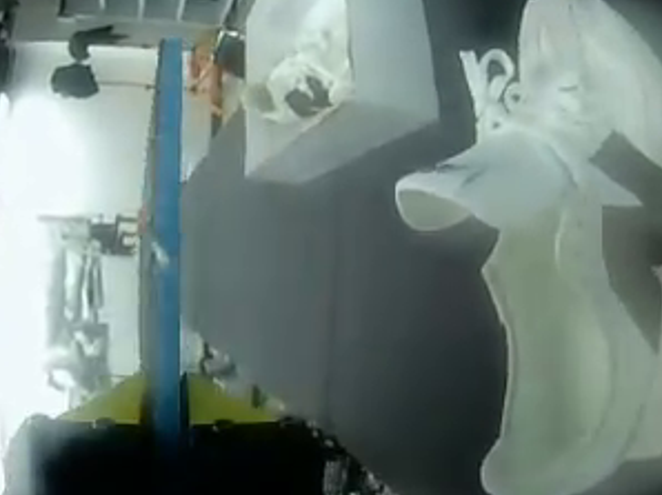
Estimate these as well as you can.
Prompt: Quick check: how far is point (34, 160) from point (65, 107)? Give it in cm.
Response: 64.1cm.

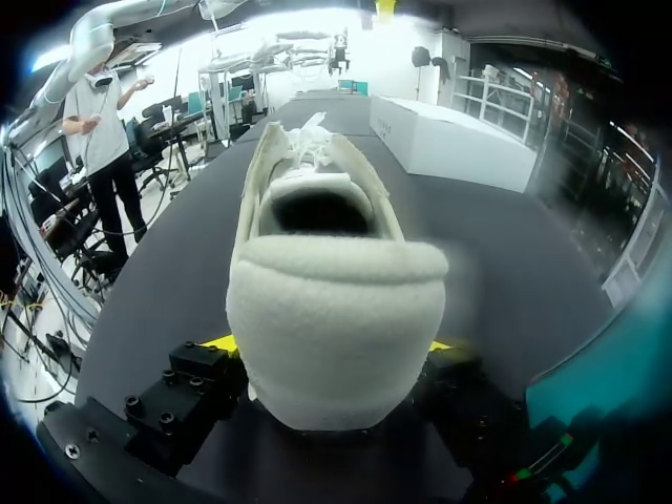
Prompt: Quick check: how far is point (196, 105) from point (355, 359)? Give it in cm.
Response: 243.6cm.

